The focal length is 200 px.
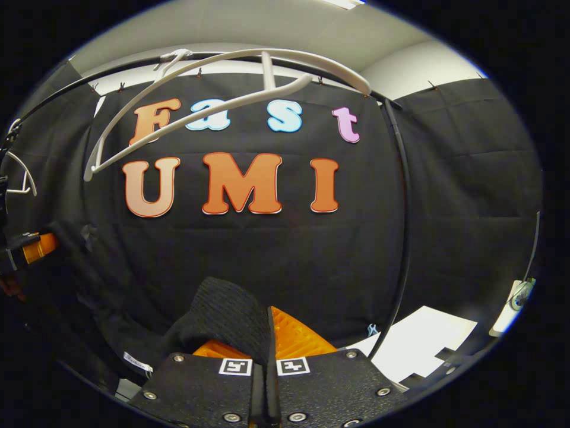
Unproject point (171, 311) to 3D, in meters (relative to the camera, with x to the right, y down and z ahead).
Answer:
(-0.598, 0.602, 0.766)

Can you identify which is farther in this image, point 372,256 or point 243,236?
point 372,256

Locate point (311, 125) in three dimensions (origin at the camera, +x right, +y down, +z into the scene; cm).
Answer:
(16.0, -55.7, 94.8)

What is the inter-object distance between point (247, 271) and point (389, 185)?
1.038m

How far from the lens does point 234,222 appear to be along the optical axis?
2.753 feet

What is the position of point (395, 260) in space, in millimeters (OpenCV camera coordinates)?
(756, 341, 1101)

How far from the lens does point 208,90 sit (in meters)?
0.801

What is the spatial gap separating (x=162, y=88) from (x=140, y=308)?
4.735 ft

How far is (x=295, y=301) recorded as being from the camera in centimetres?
95.4

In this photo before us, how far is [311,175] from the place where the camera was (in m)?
0.940

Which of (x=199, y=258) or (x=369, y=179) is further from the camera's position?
(x=369, y=179)

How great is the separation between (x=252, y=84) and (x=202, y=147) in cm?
57.5

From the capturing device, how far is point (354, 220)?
1026mm

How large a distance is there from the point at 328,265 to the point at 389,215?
0.541 m

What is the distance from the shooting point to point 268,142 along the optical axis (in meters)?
0.867

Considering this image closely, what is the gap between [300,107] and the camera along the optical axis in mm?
937

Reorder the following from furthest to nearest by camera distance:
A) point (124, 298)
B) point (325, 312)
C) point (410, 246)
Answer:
point (325, 312), point (124, 298), point (410, 246)

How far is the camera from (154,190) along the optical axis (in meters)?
0.706

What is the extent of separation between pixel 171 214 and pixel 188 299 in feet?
1.666

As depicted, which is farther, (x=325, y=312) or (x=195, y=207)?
(x=325, y=312)

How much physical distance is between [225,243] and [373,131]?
1.234m

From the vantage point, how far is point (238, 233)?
2.783 feet

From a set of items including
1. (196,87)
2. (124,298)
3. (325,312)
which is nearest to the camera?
(124,298)
